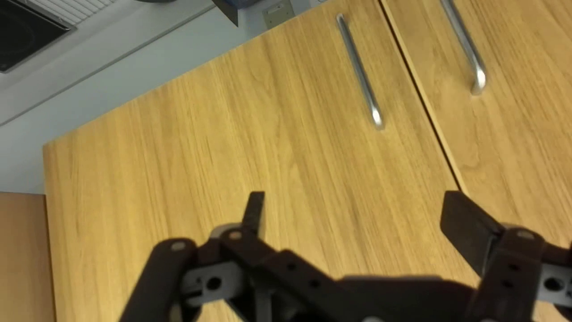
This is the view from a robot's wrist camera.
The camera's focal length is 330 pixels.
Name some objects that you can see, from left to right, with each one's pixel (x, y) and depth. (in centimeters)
black stovetop: [25, 30]; 86.3 cm
wooden cabinet: [26, 293]; 38.3 cm
wooden cabinet: [321, 112]; 30.3 cm
wooden cabinet: [508, 146]; 24.7 cm

